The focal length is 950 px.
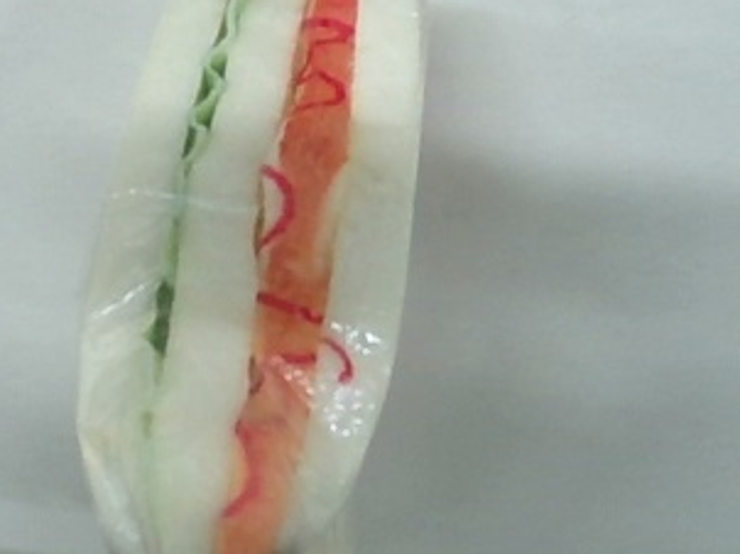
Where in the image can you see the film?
(118, 373)

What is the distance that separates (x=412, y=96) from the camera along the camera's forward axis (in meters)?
0.15

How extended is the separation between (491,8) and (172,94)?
0.11 meters

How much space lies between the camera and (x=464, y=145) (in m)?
0.25

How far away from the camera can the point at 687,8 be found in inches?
9.50

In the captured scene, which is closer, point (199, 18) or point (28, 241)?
point (199, 18)

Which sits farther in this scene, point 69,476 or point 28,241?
point 69,476

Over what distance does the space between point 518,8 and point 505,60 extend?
0.01 metres

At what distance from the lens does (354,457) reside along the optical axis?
0.13 meters

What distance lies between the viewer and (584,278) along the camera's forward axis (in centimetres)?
26.3

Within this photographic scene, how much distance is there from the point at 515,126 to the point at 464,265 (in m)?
0.04

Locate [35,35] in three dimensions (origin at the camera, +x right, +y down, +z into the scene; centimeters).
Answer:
(-8.6, -6.2, 23.7)

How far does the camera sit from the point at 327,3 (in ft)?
0.54

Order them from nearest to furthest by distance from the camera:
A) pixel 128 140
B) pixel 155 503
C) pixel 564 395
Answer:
pixel 155 503 < pixel 128 140 < pixel 564 395

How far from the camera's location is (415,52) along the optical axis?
6.18 inches

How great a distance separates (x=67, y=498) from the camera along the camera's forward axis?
0.914 feet

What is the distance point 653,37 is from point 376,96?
0.391 feet

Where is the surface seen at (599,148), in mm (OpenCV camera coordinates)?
(59, -34, 251)
